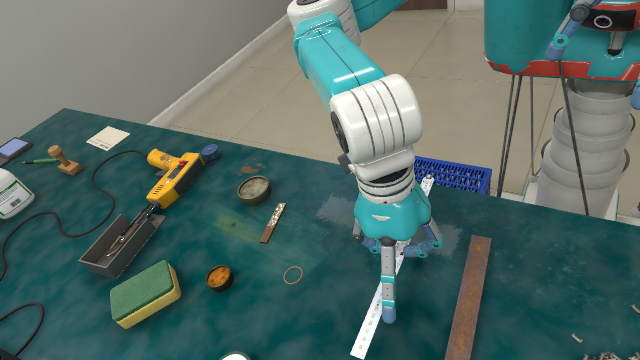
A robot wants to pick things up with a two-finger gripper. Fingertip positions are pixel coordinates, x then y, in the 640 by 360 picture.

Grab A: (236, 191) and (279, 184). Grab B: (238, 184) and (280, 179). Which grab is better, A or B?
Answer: A

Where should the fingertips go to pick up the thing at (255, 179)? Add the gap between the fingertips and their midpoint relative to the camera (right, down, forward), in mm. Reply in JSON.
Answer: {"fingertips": [[235, 203], [275, 183]], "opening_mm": 84, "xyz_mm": [-122, 25, 725]}

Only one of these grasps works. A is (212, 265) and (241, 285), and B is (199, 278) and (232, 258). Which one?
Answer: A

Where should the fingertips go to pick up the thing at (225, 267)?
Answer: [[204, 293], [237, 267]]

